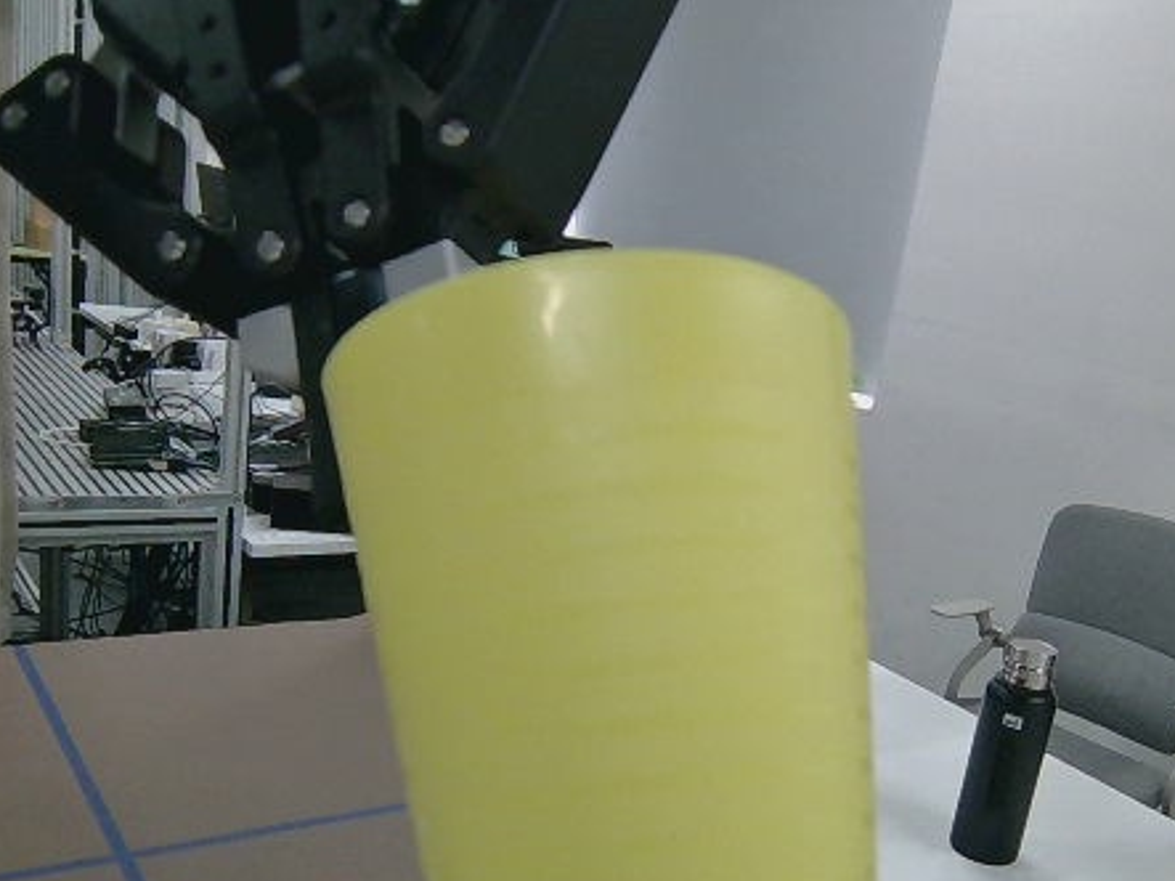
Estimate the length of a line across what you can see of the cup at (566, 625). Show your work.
True size ≈ 6.5 cm
Endpoints: (381, 657), (860, 577)
Size in the image = √((860 - 381)² + (657 - 577)²) = 486 px
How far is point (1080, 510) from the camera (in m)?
2.63
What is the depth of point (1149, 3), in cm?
269.3
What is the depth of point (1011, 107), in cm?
298.7
